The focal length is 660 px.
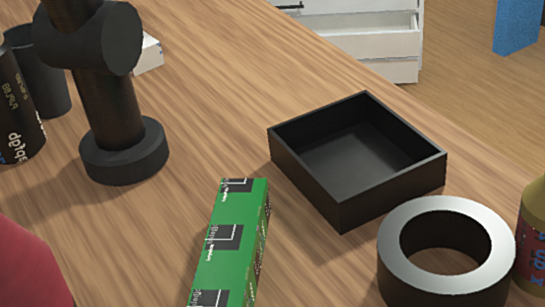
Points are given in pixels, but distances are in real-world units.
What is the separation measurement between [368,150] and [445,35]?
1.68 metres

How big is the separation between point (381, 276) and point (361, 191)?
92mm

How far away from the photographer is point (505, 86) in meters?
1.98

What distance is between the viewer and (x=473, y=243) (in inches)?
22.53

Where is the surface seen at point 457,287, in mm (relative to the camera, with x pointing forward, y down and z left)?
(500, 103, -143)

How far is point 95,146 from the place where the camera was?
0.72 m

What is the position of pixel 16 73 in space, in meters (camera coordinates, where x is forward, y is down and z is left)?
(0.730, -0.086, 0.274)

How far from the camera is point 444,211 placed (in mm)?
570

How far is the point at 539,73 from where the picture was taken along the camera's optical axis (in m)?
2.02

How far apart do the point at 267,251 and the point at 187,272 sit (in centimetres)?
7.6

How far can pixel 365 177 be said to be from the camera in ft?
2.24

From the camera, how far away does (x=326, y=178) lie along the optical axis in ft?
2.26

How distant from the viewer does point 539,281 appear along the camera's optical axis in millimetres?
531
